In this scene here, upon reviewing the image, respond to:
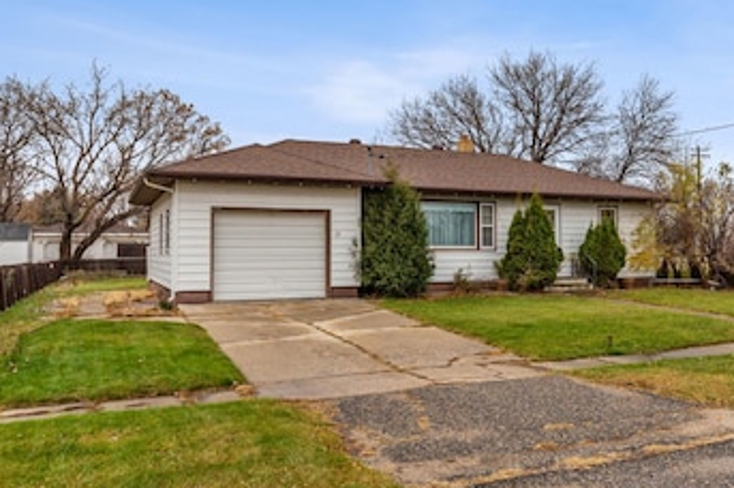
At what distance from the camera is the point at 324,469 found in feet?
12.5

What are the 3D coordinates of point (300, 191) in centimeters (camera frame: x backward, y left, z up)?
(-1440, 133, 114)

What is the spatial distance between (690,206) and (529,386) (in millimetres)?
12531

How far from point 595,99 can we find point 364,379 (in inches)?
1105

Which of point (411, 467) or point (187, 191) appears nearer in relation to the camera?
point (411, 467)

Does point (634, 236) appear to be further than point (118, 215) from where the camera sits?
No

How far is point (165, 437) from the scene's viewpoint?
4.57 m

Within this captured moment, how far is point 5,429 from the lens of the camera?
198 inches

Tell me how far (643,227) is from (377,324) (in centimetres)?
926

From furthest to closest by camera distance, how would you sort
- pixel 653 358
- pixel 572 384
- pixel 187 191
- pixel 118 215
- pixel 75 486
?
pixel 118 215 > pixel 187 191 > pixel 653 358 > pixel 572 384 > pixel 75 486

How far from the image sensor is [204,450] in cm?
427

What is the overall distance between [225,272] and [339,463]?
10.6m

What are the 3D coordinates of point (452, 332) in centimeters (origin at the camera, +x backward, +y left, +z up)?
(-943, -126, -126)

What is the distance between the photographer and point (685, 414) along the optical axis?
4.79m

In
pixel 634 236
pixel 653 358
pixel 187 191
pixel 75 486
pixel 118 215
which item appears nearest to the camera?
pixel 75 486

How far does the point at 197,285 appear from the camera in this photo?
45.3 ft

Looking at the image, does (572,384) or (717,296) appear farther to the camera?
(717,296)

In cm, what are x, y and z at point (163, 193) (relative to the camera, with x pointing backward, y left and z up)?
(-1647, 471, 122)

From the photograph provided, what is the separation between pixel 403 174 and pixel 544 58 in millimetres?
18566

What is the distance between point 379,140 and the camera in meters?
35.9

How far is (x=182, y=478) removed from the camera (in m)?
3.77

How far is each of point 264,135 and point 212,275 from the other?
15147 millimetres

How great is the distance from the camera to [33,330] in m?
10.0
